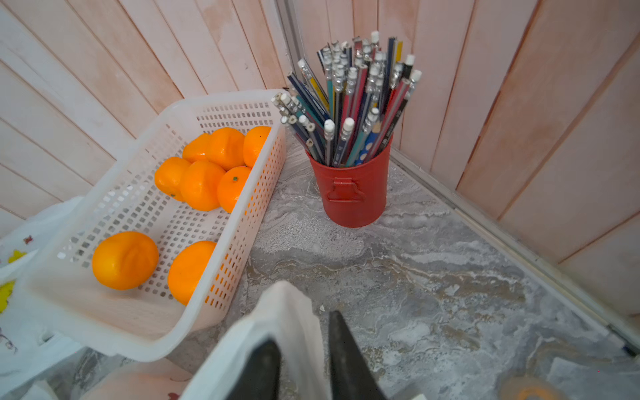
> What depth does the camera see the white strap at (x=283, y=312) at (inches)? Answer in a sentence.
Measured from the camera, the white strap at (x=283, y=312) is 3.8 in away.
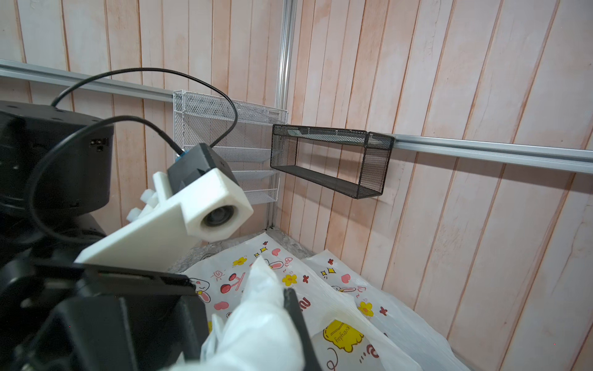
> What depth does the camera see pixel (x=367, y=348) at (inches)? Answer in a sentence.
Measured from the camera, pixel (x=367, y=348) is 14.5 in away.
